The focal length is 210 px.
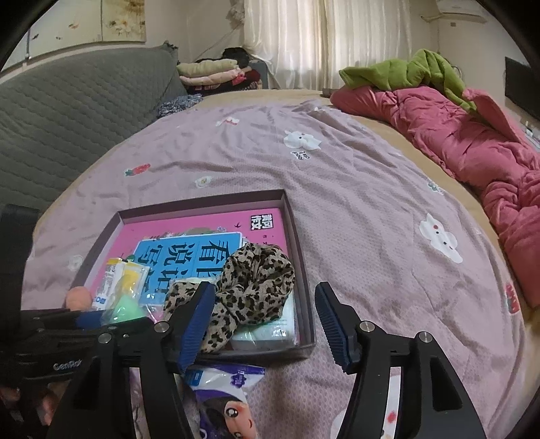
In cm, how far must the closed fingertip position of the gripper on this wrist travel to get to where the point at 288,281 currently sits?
3.7

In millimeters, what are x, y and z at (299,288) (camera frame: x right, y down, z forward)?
(30, 52, 184)

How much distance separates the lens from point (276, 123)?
0.587 m

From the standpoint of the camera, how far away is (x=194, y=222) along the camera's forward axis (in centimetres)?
30.8

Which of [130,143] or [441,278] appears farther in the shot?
[130,143]

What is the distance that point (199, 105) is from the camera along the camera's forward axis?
110.1 cm

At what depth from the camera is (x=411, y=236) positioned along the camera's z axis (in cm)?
25.1

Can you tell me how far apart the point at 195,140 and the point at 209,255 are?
1.385 feet

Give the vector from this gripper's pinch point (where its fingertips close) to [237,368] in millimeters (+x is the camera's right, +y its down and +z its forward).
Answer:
(-24, 74, 12)

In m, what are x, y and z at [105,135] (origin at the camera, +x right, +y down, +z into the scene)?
(-0.722, -0.430, 0.650)

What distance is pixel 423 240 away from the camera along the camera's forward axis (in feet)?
0.796

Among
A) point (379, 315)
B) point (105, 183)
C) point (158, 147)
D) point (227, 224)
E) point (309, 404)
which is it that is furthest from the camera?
point (158, 147)

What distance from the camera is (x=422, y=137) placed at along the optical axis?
49.8 cm

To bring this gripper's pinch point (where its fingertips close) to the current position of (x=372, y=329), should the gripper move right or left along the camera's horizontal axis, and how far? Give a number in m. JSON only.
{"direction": "right", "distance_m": 0.043}

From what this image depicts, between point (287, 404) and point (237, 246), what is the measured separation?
193 mm

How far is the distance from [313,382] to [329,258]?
140 millimetres

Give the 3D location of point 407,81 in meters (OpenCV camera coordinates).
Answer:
(0.593, -0.629, 0.549)

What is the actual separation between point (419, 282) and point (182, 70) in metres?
1.980

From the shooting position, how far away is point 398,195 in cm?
32.0

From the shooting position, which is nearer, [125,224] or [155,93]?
[125,224]

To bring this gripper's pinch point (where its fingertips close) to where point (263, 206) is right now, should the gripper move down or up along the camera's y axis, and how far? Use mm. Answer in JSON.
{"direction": "up", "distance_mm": 75}

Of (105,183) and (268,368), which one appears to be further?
(105,183)

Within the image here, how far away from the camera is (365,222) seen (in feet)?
0.901

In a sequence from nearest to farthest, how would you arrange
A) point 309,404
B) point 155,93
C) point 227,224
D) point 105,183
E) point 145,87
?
point 309,404, point 227,224, point 105,183, point 145,87, point 155,93

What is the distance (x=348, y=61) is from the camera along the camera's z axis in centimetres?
180.0

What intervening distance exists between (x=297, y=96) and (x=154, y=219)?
1181 millimetres

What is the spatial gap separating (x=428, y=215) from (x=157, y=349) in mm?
394
